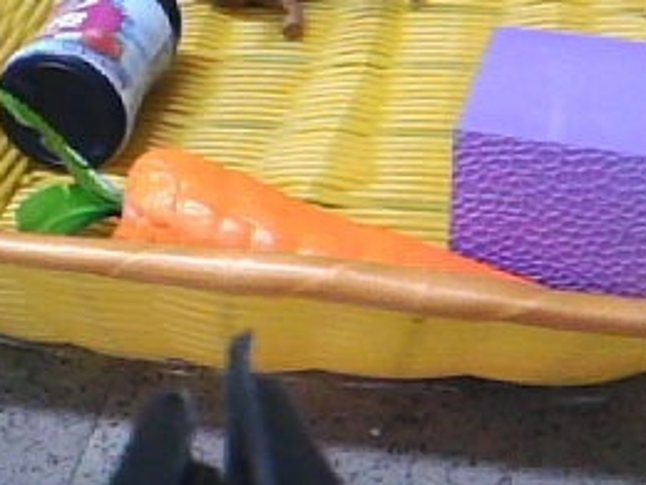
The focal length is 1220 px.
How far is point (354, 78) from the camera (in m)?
0.469
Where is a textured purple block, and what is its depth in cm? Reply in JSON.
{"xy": [577, 143], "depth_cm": 31.1}
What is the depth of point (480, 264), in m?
0.338
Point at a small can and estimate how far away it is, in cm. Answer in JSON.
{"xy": [90, 68], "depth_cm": 39.8}
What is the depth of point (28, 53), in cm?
40.2
